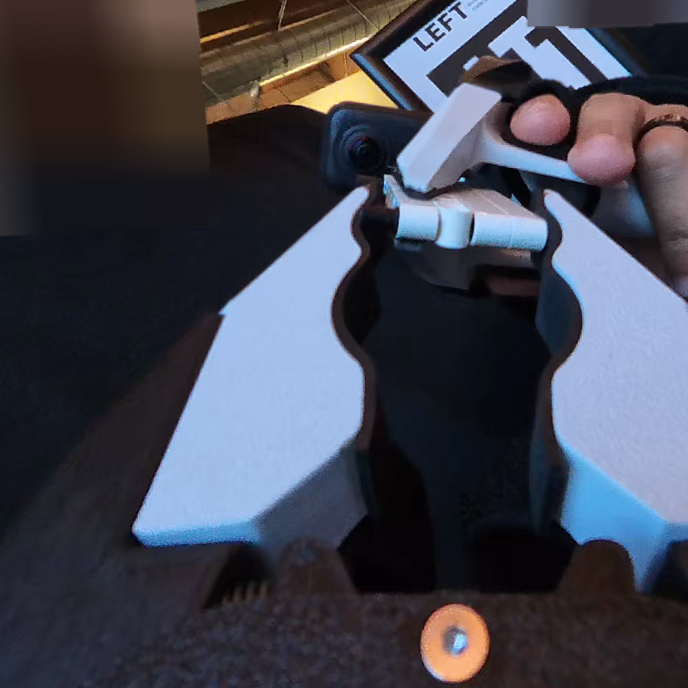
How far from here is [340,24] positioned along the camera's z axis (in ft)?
11.630

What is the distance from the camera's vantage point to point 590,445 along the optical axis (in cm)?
6.9

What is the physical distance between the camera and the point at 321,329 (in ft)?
0.305

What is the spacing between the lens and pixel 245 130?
14.58 inches

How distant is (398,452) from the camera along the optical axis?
25.5 centimetres

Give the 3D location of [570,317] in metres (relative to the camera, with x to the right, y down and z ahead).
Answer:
(0.040, -0.005, 0.092)

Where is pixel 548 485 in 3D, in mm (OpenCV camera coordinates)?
(27, 18, 73)

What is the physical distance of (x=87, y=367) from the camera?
10.06 inches

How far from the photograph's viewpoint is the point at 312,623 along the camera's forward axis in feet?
0.188

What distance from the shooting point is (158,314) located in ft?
0.893

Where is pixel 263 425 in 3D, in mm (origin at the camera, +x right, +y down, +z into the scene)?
(-9, 10, 81)

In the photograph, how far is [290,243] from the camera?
0.305 metres
